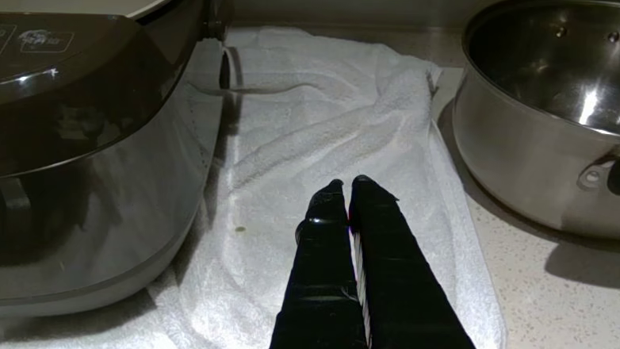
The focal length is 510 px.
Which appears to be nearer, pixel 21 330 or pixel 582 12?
pixel 21 330

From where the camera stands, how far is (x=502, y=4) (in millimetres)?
472

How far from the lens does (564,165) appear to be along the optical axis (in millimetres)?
357

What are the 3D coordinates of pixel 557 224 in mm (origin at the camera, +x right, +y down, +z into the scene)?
(191, 39, 392)

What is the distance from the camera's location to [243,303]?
358mm

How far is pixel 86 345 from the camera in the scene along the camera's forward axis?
0.33 m

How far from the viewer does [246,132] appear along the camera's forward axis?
505 mm

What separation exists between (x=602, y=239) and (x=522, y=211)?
2.83 inches

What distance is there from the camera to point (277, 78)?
563mm

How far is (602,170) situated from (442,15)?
1.102 feet

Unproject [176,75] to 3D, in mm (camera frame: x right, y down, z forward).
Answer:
(-75, -55, 295)

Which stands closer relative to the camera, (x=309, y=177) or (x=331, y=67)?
(x=309, y=177)

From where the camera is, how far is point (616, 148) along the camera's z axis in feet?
1.09

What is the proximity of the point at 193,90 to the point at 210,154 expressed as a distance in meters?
0.08

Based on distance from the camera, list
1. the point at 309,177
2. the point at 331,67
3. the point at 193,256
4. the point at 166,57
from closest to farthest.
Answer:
the point at 166,57
the point at 193,256
the point at 309,177
the point at 331,67

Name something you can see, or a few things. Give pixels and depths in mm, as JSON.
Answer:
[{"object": "cooker", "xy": [2, 130], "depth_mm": 230}]

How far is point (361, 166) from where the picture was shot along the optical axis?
18.27 inches

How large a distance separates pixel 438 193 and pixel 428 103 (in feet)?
0.38
